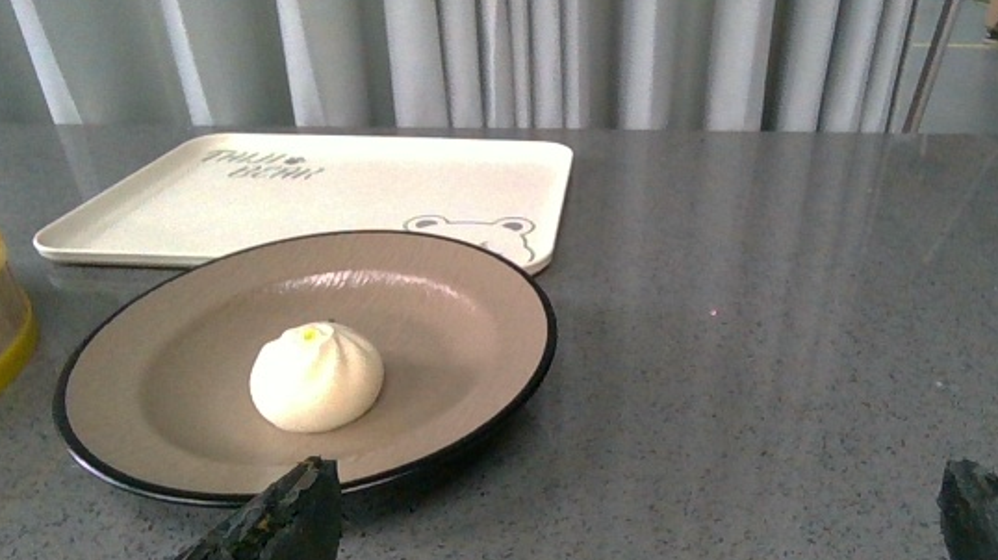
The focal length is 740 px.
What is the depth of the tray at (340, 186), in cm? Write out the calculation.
Actual span ≈ 37.4 cm
Opposite edges: (94, 197), (563, 206)
Apparent span = √((563 − 94)² + (206 − 197)²) = 469 px
Depth = focal length × actual span ÷ apparent span = 740 × 37.4 ÷ 469 = 59.0 cm
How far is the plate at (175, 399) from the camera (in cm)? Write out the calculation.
Actual span ≈ 21.6 cm
Opposite edges: (54, 394), (555, 340)
Apparent span = √((555 − 54)² + (394 − 340)²) = 504 px
Depth = focal length × actual span ÷ apparent span = 740 × 21.6 ÷ 504 = 31.7 cm
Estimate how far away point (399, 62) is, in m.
0.77
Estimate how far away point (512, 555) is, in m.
0.29
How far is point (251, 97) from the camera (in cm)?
80.7
